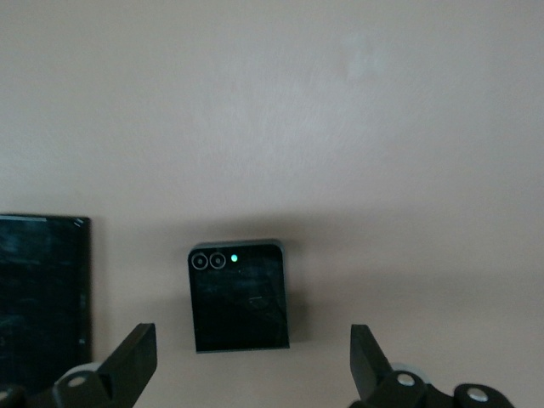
If the robot shifts sideways to the camera's right, does it go toward or away from the long slab seen at (42, 285)? Away from
If the small black phone seen at (240, 296) and the long slab seen at (42, 285) are sorted by x with reverse=True, which ends up last, the small black phone seen at (240, 296) or the long slab seen at (42, 285)? The long slab
